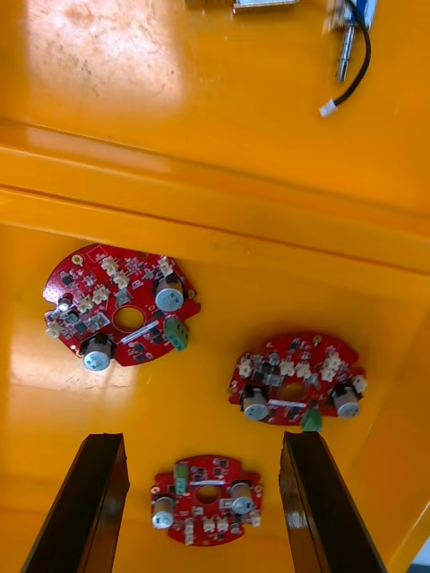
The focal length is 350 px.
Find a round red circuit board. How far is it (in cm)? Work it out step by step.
Position in the image: (93, 287)
Edge pixels: (44, 291), (186, 319)
Size in pixels = sqrt((186 - 44)^2 + (319 - 291)^2) = 145 px
Actual size ≈ 8.7 cm
Distance from the camera = focal length * actual size / size in pixels = 350 * 8.7 / 145 = 21.0 cm
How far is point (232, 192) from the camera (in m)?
0.15
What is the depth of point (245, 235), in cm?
14.7
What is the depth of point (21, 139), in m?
0.15
